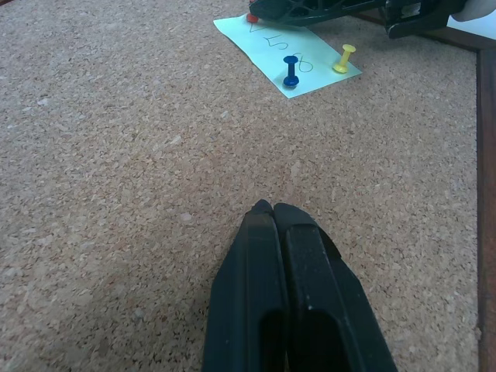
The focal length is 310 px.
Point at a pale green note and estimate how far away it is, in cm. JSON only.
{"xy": [266, 42], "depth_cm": 17.1}
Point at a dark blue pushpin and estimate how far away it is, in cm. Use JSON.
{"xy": [291, 80], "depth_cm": 14.6}
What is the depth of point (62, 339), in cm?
8.0
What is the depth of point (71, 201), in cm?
10.3
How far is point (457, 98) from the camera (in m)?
0.16
